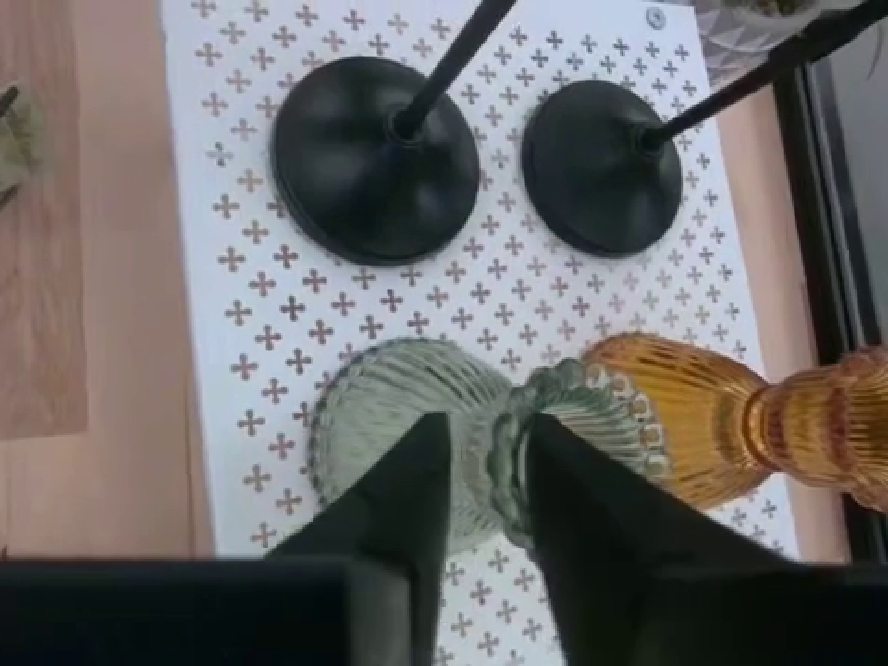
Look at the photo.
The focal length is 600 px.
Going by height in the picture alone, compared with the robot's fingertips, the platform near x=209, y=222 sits higher.
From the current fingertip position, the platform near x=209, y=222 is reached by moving 8cm left, 2cm up and 8cm forward.
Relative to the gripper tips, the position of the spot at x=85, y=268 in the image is higher.
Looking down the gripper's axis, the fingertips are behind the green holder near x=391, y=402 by 7cm.
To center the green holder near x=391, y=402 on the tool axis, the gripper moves 2cm left and 3cm down.
